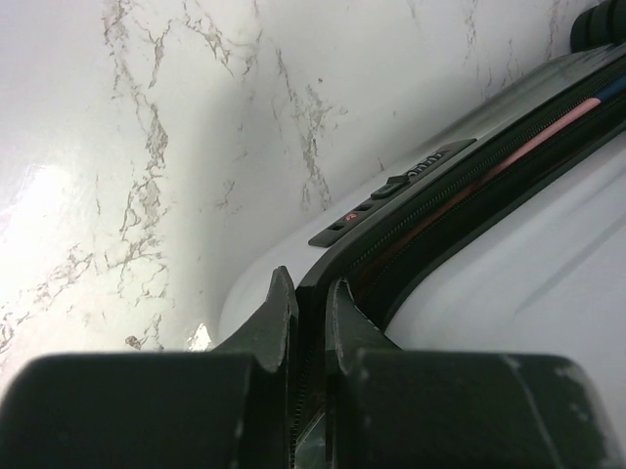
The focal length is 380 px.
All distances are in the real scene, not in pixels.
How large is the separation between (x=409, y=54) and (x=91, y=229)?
0.239m

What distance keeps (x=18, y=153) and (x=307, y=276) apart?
0.535 ft

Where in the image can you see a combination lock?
[391,191]

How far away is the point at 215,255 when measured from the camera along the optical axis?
23.8 centimetres

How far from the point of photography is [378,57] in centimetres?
26.6

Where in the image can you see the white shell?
(509, 293)

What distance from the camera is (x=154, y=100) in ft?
0.689

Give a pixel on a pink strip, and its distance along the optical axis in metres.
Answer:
(548, 134), 0.174 metres

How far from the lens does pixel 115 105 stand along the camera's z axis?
0.203m

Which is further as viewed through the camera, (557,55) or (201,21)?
(557,55)

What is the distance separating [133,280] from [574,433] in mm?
229

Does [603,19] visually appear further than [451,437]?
Yes

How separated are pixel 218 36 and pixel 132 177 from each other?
3.72 inches

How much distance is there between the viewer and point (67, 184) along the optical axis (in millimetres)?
199

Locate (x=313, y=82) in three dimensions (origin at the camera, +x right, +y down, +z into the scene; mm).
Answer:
(-3, -100, 248)

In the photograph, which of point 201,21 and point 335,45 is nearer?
point 201,21

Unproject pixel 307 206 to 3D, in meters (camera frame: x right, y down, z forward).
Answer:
(-0.007, -0.020, 0.260)

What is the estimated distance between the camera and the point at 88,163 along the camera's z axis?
0.202 metres

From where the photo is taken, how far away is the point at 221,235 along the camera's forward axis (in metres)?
0.238

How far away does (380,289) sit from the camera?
0.149 metres
